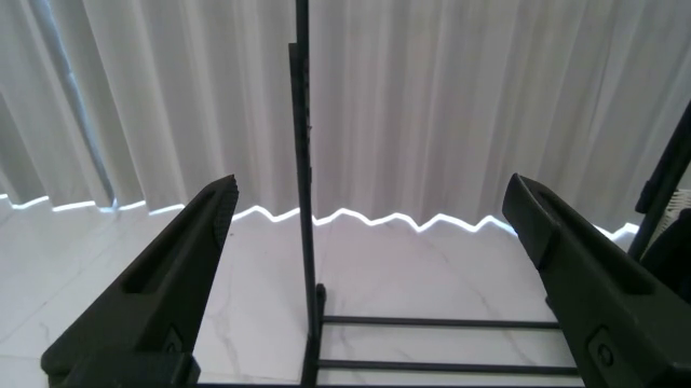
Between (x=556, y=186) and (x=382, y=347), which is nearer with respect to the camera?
(x=382, y=347)

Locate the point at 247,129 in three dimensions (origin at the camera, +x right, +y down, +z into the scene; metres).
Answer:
(-0.355, -0.251, 1.297)

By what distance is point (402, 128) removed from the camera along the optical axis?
1269mm

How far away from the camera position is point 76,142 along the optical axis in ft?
4.417

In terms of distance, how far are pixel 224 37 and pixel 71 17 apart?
507mm

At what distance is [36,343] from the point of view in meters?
0.922

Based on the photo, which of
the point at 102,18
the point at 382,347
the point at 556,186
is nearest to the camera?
the point at 382,347

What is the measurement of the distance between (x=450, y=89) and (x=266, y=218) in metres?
0.859

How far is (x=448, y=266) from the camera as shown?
4.014ft

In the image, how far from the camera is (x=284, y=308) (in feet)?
3.431

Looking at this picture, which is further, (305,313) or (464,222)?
(464,222)

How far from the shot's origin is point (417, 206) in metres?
1.381

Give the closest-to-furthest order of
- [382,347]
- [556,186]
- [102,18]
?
[382,347] → [102,18] → [556,186]

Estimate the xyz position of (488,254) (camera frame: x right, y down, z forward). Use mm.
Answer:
(537, 214, 1278)

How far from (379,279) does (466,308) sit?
0.284 m

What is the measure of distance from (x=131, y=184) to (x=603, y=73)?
1783 millimetres

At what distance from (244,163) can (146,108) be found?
0.397 meters

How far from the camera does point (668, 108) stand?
1.164m

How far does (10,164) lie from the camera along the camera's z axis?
4.613 feet

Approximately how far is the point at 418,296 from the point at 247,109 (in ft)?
2.871

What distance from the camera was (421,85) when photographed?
118.9 cm

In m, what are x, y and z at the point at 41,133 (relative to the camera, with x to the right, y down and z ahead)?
(-1.175, -0.251, 1.339)

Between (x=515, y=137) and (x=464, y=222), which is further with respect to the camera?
(x=464, y=222)
